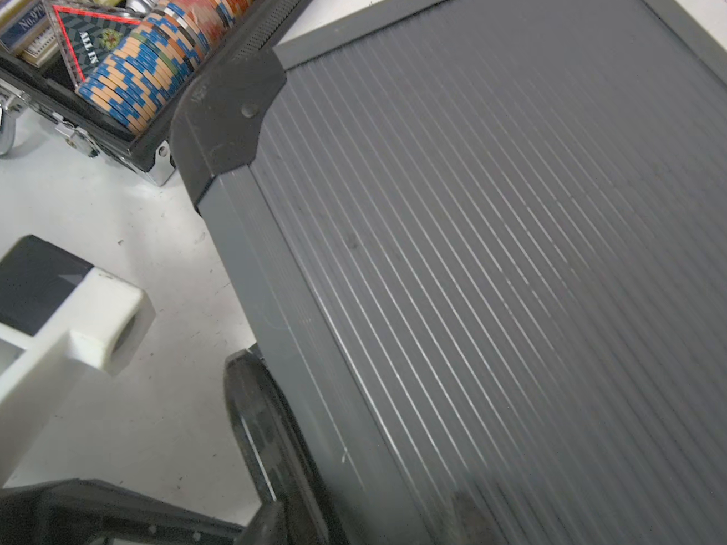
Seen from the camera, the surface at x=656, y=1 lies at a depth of 18.3 cm.
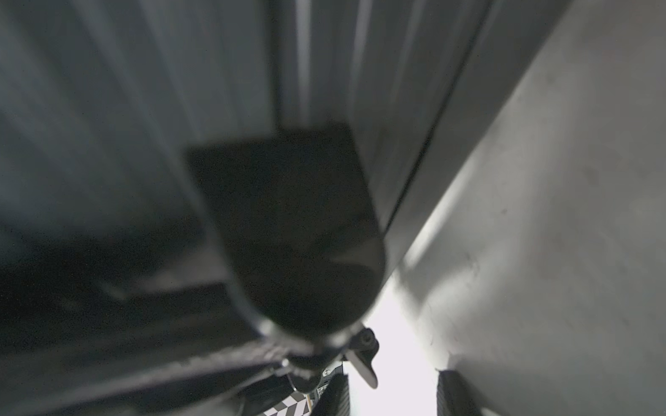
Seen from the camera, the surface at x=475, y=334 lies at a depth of 7.4 cm.
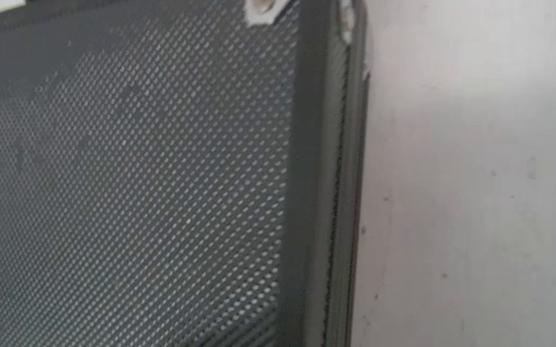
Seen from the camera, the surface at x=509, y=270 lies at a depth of 12.9 cm.
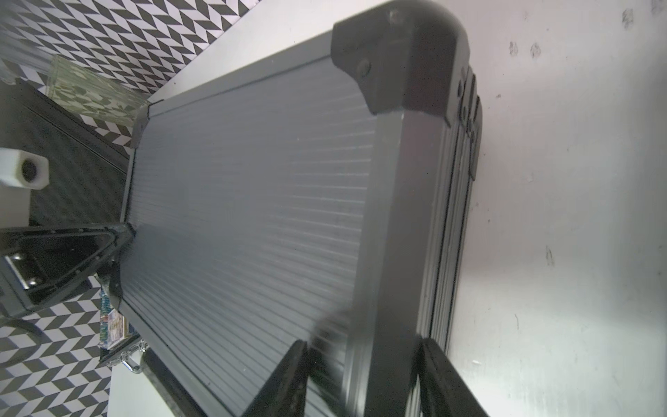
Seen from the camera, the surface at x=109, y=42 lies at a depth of 43.5 cm.
